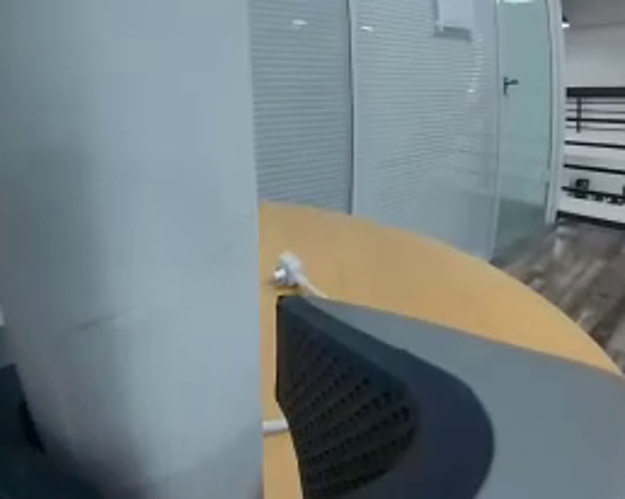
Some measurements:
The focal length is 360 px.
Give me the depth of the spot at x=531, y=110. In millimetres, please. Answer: ~2111 mm
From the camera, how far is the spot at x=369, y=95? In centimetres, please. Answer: ~126.4 cm
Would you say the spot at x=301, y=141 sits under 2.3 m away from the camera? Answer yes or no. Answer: yes
